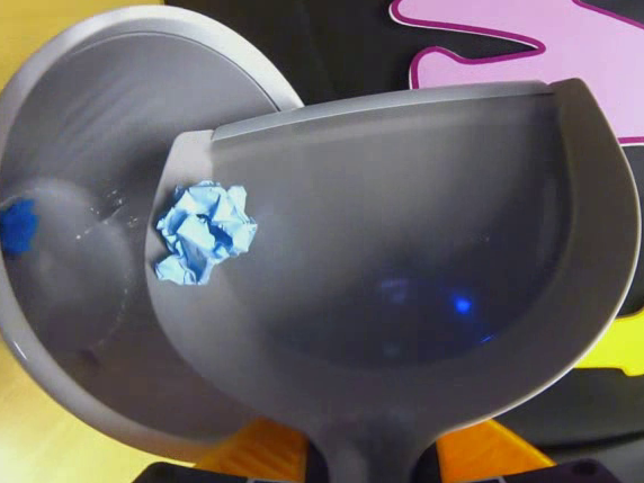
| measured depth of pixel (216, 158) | 179 millimetres |
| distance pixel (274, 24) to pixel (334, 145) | 279 millimetres |
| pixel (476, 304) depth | 141 millimetres |
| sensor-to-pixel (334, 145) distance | 162 millimetres |
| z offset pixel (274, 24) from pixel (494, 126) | 185 millimetres |
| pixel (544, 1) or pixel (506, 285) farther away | pixel (544, 1) |
